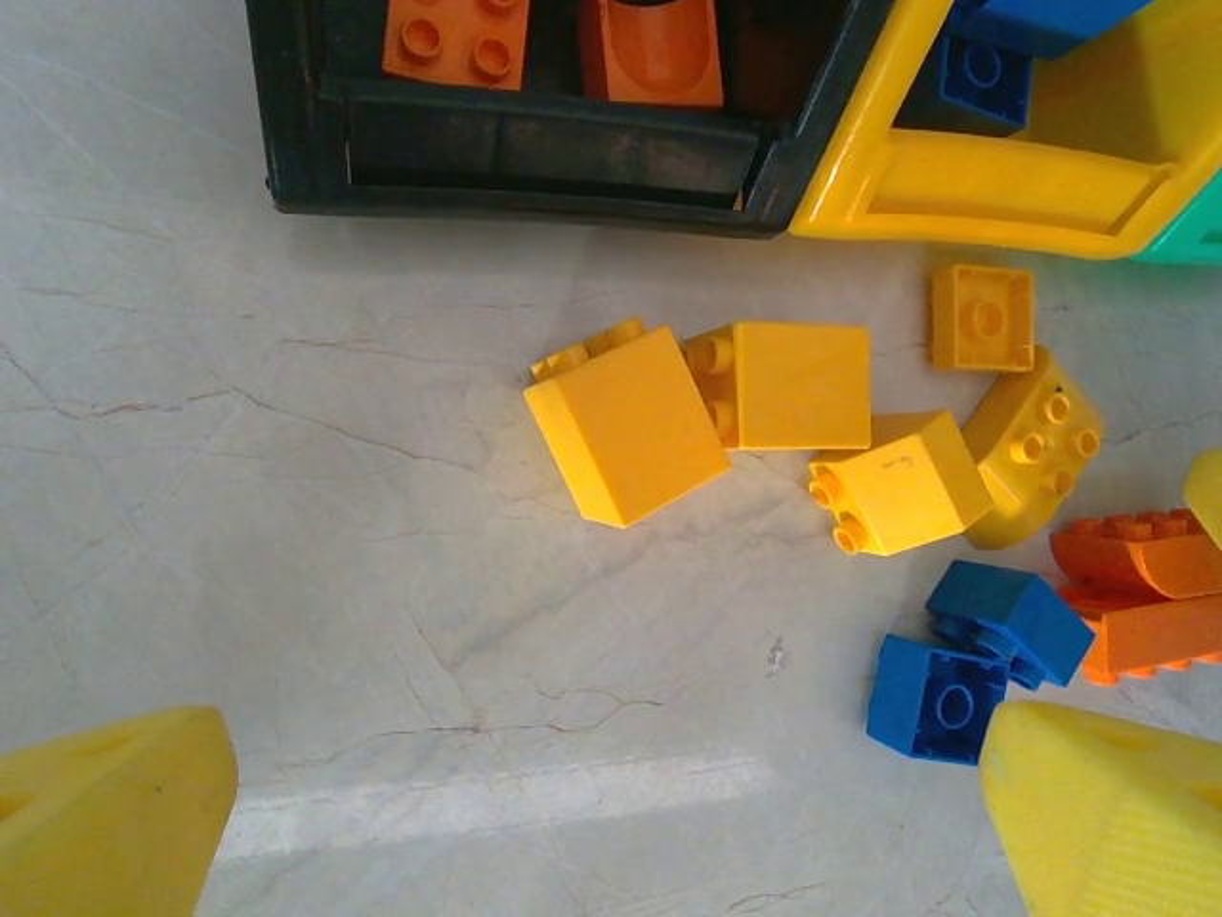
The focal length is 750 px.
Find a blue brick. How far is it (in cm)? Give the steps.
Pixel: (936, 696)
Opposite edges: (921, 757), (948, 648)
Size in pixels = sqrt((948 - 921)^2 + (757 - 648)^2) = 112 px
Actual size ≈ 3.2 cm
Depth = focal length * actual size / size in pixels = 750 * 3.2 / 112 = 21.4 cm
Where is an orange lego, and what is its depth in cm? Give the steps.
Pixel: (455, 42)
Opposite edges: (386, 33), (523, 45)
Size in pixels = sqrt((523 - 386)^2 + (45 - 33)^2) = 138 px
Actual size ≈ 3.1 cm
Depth = focal length * actual size / size in pixels = 750 * 3.1 / 138 = 16.8 cm
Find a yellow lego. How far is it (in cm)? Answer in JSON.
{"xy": [617, 409], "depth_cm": 17.2}
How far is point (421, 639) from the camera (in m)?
0.189
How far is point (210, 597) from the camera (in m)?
0.174
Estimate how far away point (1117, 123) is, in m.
0.217
